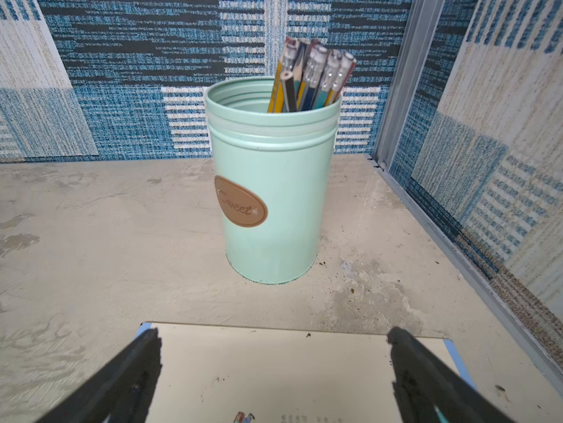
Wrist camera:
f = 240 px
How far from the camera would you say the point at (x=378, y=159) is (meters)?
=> It's roughly 0.500 m from the lens.
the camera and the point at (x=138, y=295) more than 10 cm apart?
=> Yes
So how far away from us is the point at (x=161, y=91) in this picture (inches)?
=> The point at (x=161, y=91) sits about 16.0 in away.
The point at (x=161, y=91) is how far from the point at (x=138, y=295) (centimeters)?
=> Roughly 33.4 cm.
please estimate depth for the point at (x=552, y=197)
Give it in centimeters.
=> Estimated at 24.2 cm.
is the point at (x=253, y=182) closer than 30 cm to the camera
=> Yes
